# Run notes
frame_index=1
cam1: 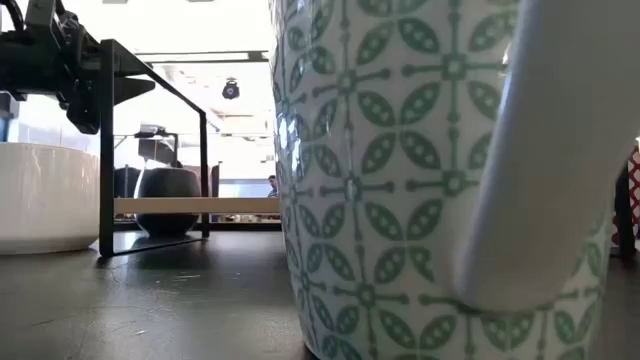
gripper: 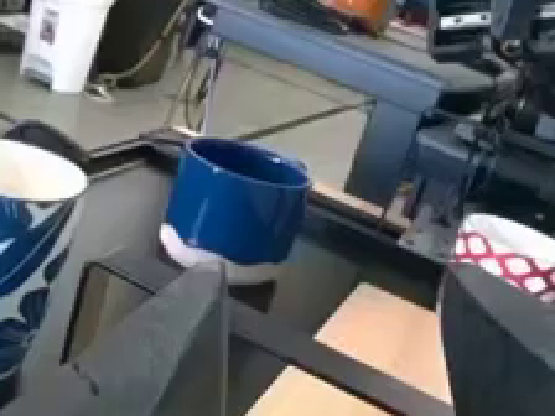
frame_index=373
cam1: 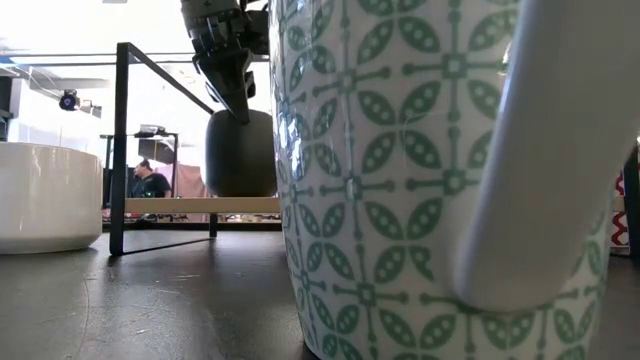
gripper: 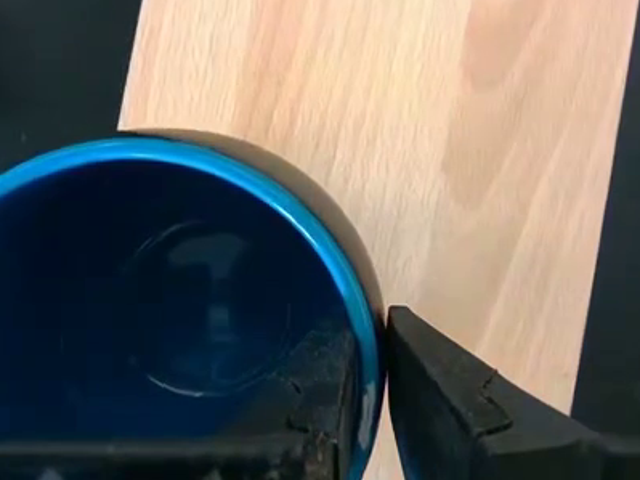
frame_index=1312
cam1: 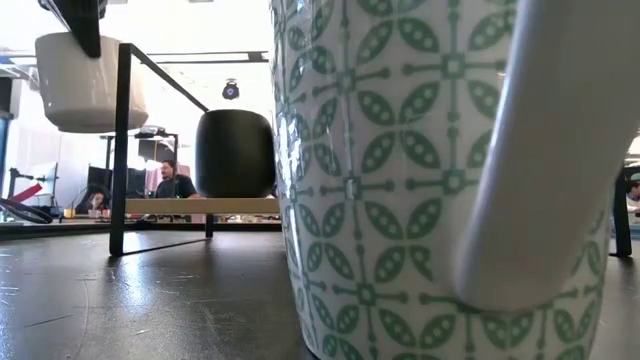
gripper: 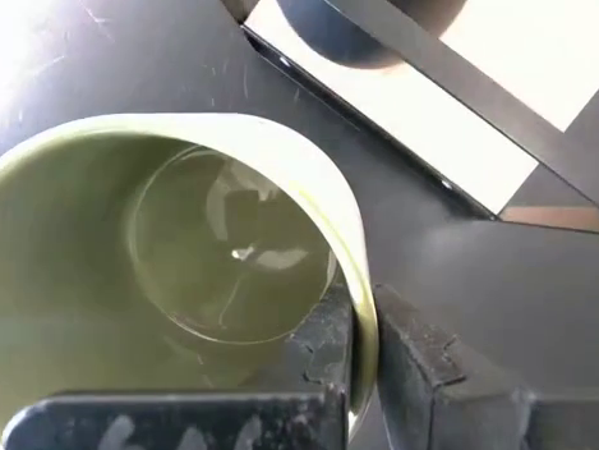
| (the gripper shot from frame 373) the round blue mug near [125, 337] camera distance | 14 cm |
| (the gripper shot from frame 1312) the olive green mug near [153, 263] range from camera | 16 cm |
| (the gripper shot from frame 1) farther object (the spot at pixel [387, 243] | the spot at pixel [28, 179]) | the spot at pixel [387, 243] |
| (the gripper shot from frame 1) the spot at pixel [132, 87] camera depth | 476 cm |
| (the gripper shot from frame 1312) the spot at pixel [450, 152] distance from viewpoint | 25 cm |
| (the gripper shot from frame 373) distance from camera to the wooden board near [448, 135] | 20 cm |
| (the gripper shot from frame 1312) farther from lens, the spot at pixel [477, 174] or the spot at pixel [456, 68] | the spot at pixel [477, 174] |
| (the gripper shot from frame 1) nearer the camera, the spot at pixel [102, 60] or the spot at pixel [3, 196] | the spot at pixel [3, 196] |
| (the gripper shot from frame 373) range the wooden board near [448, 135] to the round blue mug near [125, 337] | 13 cm |
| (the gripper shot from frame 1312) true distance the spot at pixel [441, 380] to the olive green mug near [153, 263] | 13 cm |
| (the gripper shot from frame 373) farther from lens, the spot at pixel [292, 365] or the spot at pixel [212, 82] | the spot at pixel [212, 82] |
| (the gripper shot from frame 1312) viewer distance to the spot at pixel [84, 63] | 32 cm |
